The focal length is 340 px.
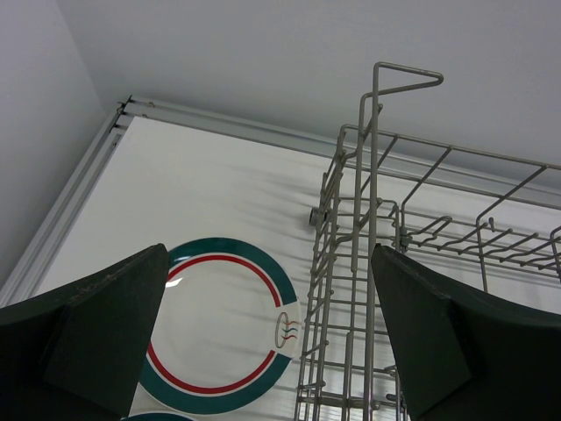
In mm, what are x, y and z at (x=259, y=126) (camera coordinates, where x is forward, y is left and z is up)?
(577, 42, 141)

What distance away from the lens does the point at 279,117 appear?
1.914 ft

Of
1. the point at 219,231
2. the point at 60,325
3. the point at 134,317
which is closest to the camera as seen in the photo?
the point at 60,325

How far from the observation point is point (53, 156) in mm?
521

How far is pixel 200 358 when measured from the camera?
385 millimetres

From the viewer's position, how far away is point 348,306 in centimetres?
43.5

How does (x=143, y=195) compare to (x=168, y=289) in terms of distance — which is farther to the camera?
(x=143, y=195)

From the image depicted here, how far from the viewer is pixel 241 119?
1.904ft

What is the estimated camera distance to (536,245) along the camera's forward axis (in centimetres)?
51.4

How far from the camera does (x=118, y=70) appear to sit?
1.815ft

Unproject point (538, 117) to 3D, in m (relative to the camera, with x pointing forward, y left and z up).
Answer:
(0.506, -0.379, 0.138)

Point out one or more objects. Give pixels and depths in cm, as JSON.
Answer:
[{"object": "red-and-green ringed plate", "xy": [223, 337], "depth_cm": 39.9}]

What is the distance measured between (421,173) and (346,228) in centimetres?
18.2

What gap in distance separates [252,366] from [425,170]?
1.333 feet

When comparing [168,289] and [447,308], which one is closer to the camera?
[447,308]

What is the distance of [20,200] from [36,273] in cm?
13.0

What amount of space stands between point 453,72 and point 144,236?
474 mm

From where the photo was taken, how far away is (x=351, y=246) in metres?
0.478
